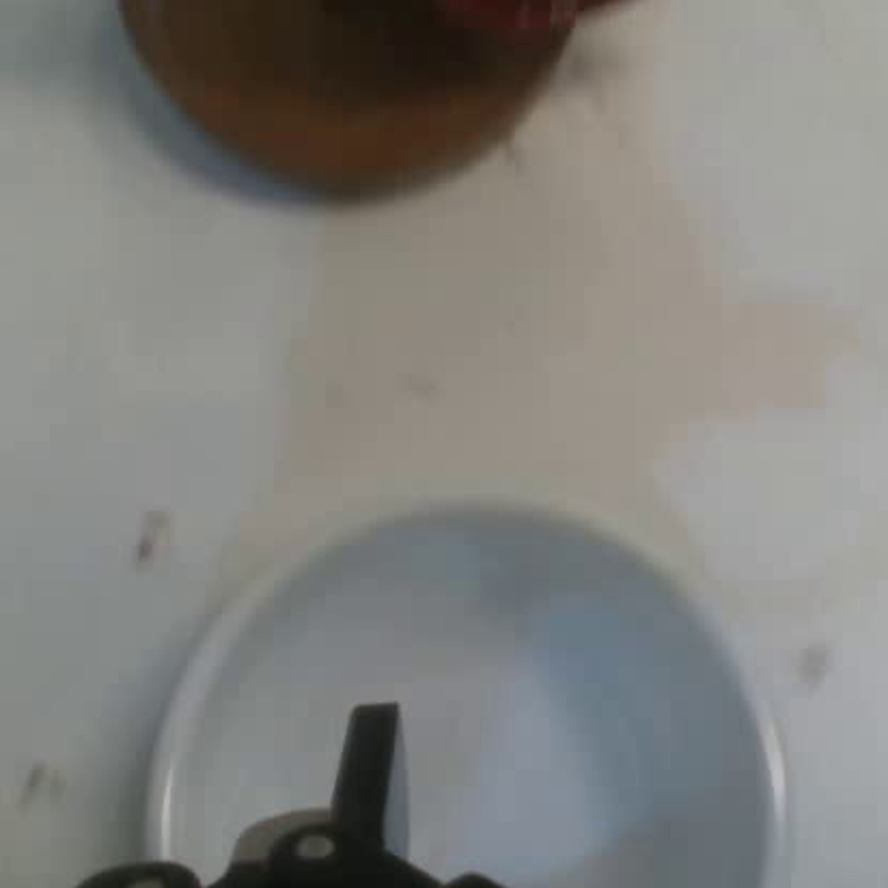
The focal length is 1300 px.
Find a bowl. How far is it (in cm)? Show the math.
Position in the image: (509, 660)
Edge pixels: (193, 661), (779, 767)
Size in pixels = sqrt((779 - 193)^2 + (767 - 661)^2) = 596 px
Actual size: about 16.3 cm
Distance from the camera = focal length * actual size / size in pixels = 1300 * 16.3 / 596 = 35.6 cm
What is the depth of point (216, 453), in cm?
38.8
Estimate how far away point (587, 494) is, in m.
0.39
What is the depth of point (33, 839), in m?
0.36
